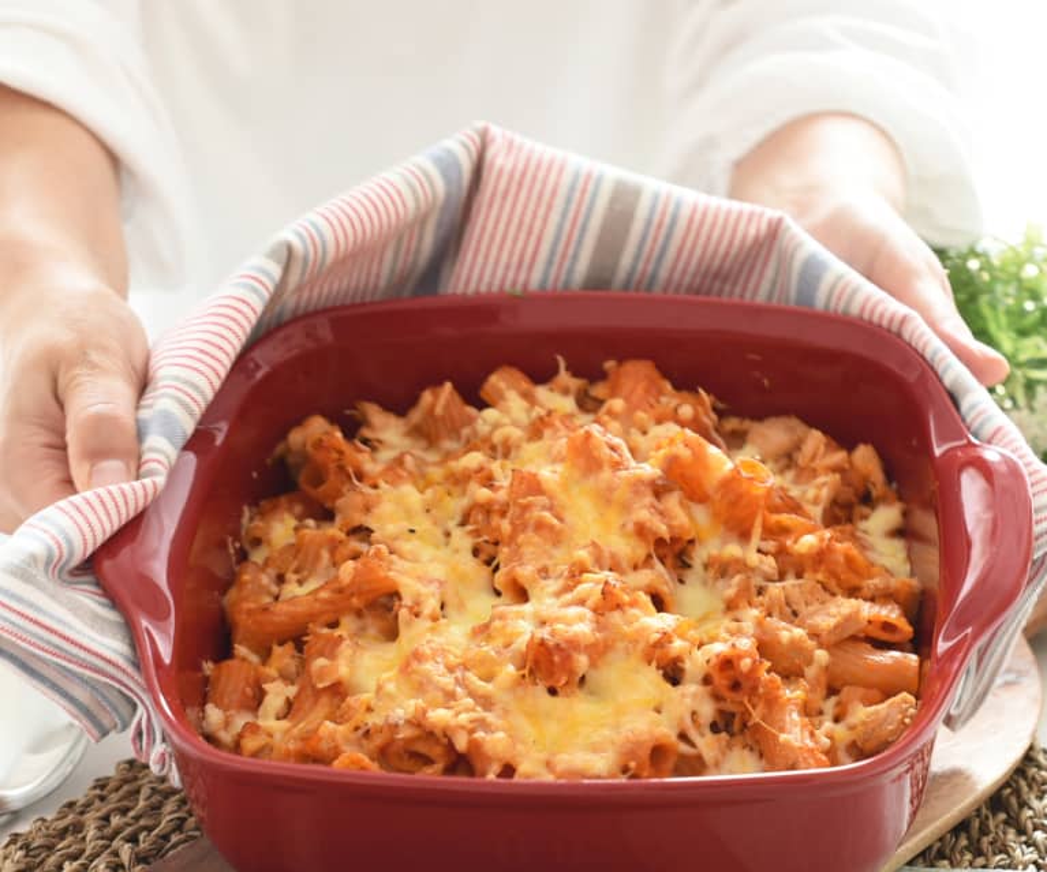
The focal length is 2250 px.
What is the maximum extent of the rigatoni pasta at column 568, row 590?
Maybe 20.6 centimetres.

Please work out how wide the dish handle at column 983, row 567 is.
Approximately 2.5 centimetres.

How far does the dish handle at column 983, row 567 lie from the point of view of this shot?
It's about 65.4 centimetres away.

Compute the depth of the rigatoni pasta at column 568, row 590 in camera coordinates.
The camera is 66.3 centimetres from the rigatoni pasta at column 568, row 590.

